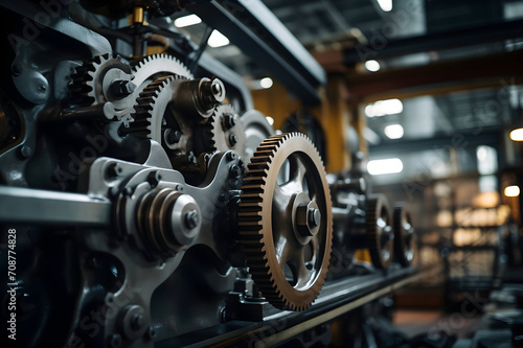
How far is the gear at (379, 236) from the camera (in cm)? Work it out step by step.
Opposite edges: (375, 194), (383, 269)
Physical size: about 33.5 cm
Apparent size = sqrt((383 - 375)^2 + (269 - 194)^2) = 75 px
Focal length: about 460 px
Distance = focal length * physical size / apparent size = 460 * 33.5 / 75 = 205.5 cm
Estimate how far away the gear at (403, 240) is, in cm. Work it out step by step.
Opposite edges: (403, 206), (405, 267)
Physical size: about 31.2 cm
Apparent size = sqrt((405 - 403)^2 + (267 - 206)^2) = 61 px
Distance = focal length * physical size / apparent size = 460 * 31.2 / 61 = 235.3 cm
